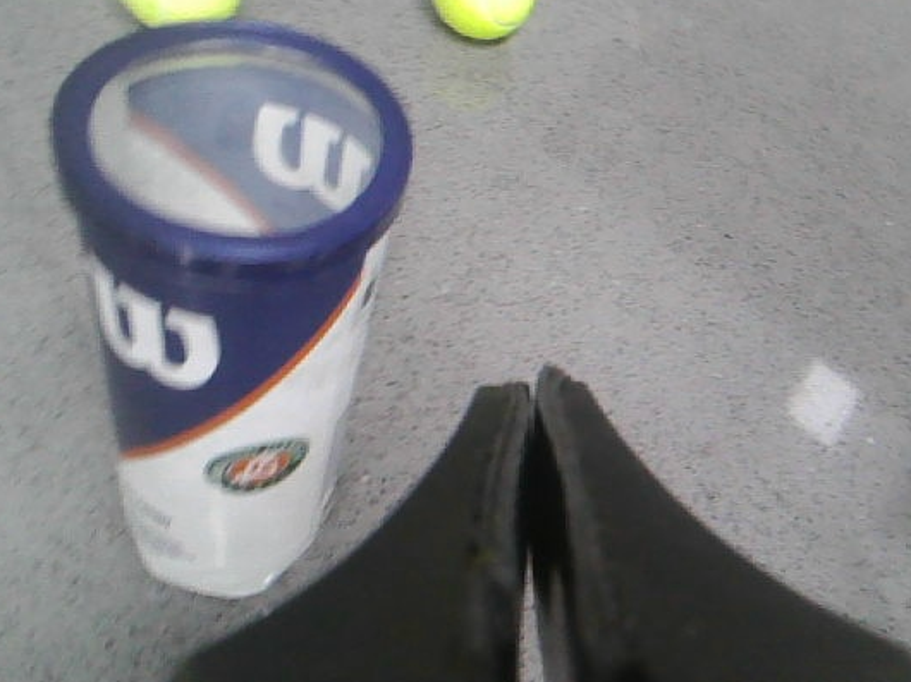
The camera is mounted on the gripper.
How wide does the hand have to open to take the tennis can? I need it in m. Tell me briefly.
Side to side, the width of the tennis can is about 0.065 metres.
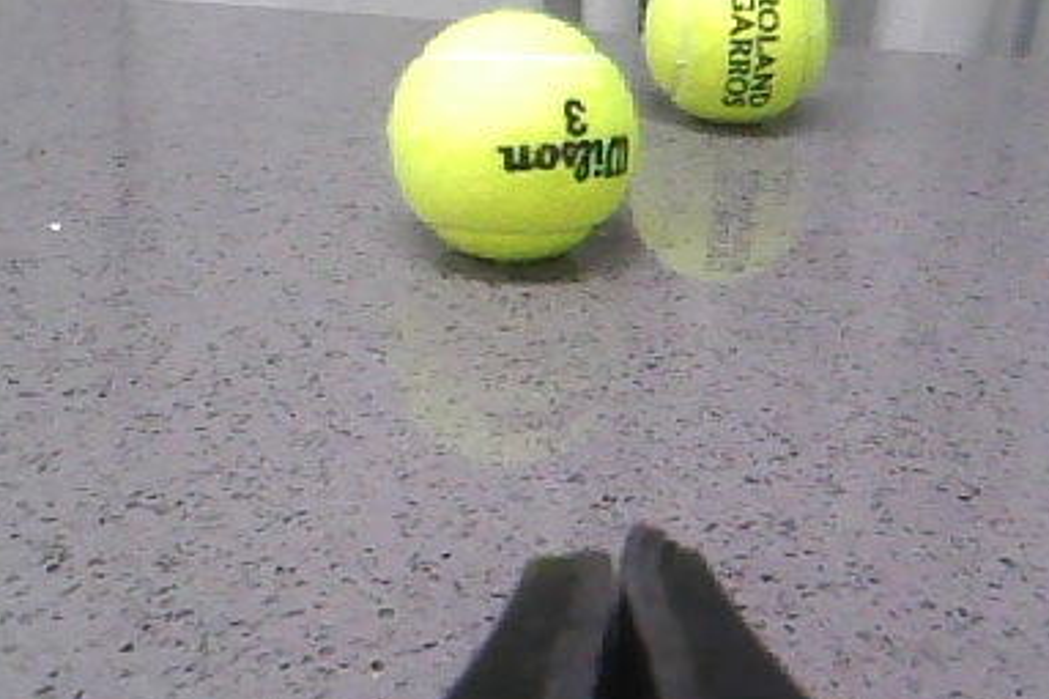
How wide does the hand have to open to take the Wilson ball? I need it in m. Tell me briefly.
Side to side, the width of the Wilson ball is about 0.064 metres.
